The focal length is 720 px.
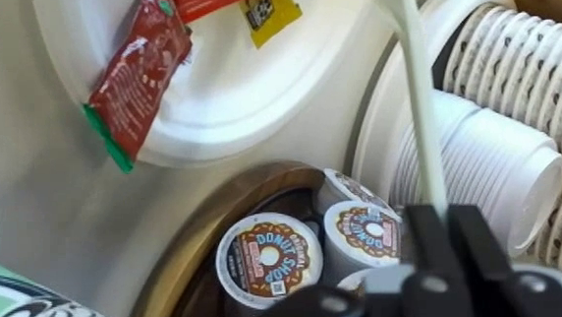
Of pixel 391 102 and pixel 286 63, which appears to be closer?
pixel 286 63

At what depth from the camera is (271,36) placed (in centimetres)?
35.8

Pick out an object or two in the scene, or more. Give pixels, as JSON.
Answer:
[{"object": "white spoon", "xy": [416, 66]}]

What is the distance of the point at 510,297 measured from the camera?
12.1cm

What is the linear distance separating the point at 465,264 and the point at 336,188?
24.5 centimetres

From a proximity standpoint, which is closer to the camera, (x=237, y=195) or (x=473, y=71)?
(x=237, y=195)

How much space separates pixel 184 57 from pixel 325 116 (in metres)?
0.15

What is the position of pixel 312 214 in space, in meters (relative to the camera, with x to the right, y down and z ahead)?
(0.017, 0.029, 0.373)

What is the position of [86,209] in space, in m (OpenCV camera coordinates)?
(-0.081, 0.021, 0.305)

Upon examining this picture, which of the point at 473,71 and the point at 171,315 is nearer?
the point at 171,315

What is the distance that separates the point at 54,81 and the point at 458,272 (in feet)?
0.61

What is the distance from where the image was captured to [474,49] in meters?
0.50

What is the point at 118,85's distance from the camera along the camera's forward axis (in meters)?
0.26

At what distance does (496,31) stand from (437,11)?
0.187 feet

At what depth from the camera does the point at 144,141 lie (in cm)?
28.9

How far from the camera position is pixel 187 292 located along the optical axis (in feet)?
1.14

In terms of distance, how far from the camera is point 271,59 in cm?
36.3

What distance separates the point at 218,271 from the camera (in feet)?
1.10
